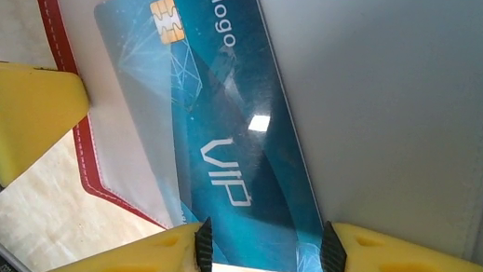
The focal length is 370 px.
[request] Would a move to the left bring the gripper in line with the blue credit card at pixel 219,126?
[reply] yes
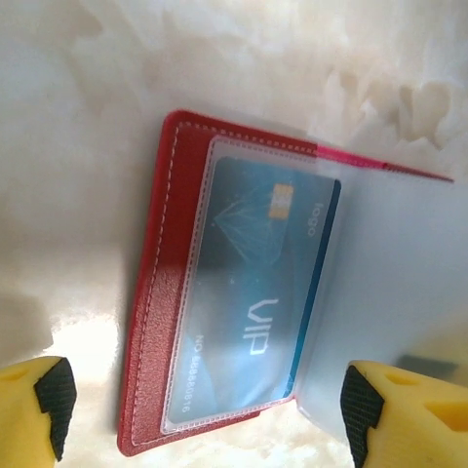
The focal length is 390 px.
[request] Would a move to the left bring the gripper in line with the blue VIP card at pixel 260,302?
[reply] no
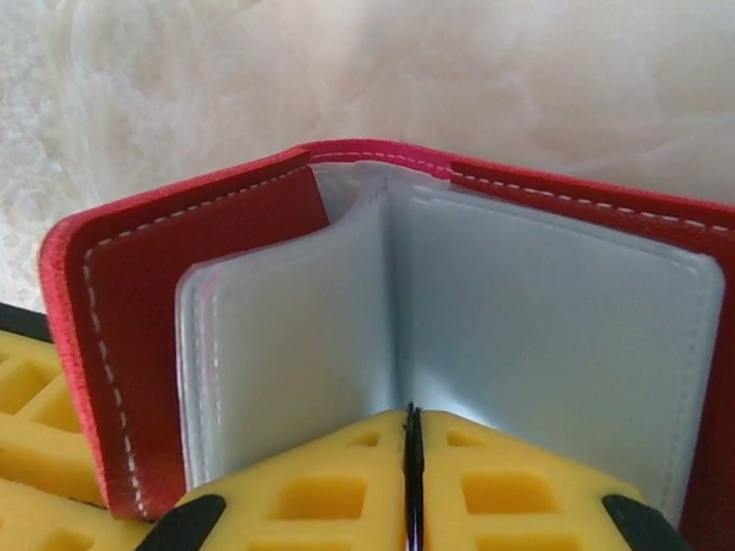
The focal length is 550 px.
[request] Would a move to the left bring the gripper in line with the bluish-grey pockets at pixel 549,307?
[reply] no
